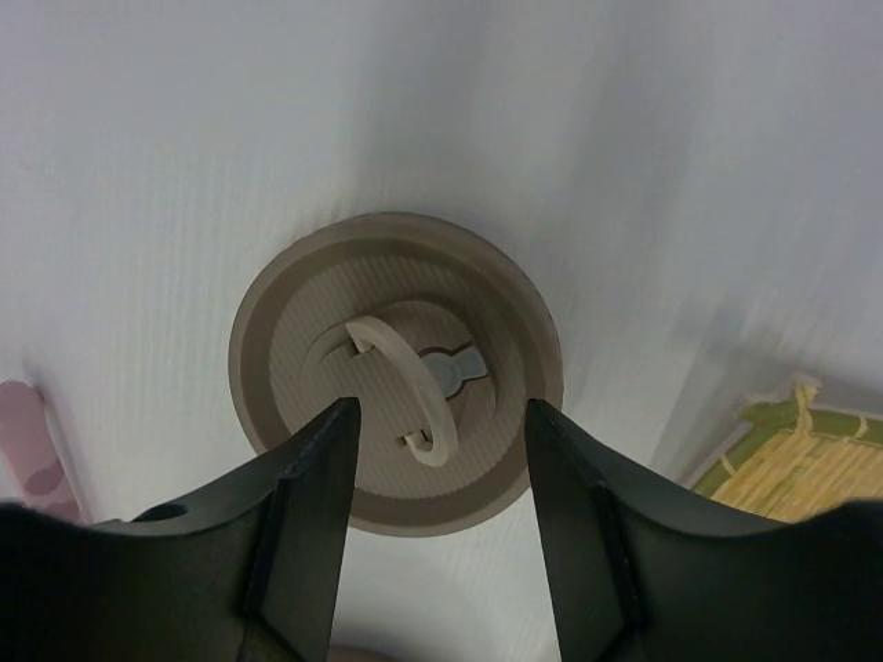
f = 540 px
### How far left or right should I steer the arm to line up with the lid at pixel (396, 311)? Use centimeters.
1.4 left

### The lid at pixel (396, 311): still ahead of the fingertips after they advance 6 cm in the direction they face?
no

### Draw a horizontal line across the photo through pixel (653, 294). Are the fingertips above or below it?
below

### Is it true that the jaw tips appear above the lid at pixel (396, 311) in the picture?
no

